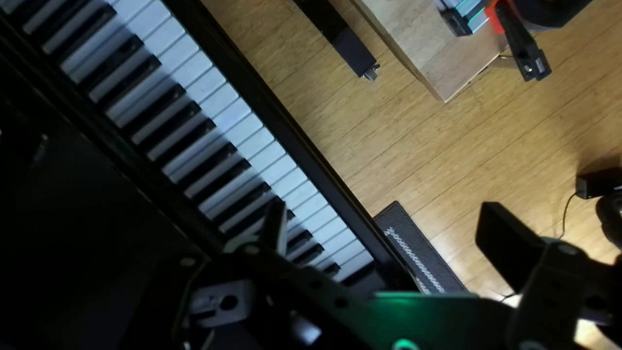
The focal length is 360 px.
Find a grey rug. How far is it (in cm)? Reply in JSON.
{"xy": [437, 281], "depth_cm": 148.4}
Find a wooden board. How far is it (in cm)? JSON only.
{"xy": [445, 59], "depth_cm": 46.1}
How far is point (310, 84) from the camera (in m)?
1.219
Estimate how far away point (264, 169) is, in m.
0.482
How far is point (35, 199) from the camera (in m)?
0.393
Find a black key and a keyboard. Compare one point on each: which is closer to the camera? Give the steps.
Black key: at (223, 153), depth: about 47.1 cm
Keyboard: at (119, 45), depth: about 42.4 cm
Compare the depths: 42.4 < 47.1
Answer: keyboard
